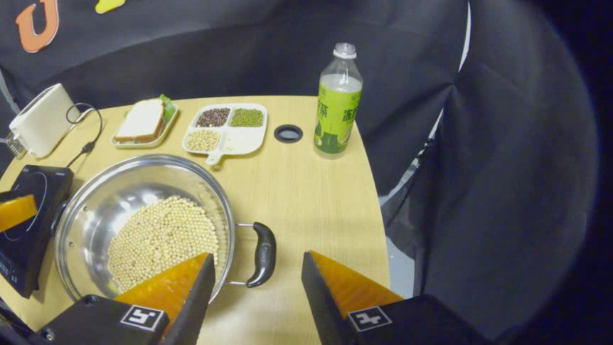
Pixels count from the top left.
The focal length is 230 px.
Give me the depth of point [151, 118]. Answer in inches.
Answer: Point [151, 118] sits about 15.9 inches away.
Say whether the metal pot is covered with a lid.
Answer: No, the pot is open.
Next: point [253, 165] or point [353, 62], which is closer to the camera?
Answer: The closer one is point [353, 62].
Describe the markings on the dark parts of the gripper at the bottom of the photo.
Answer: black-and-white square markers
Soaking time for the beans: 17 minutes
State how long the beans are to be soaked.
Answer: 17 minutes
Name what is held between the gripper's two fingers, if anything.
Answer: nothing
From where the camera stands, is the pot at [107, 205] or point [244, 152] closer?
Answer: That would be the pot at [107, 205].
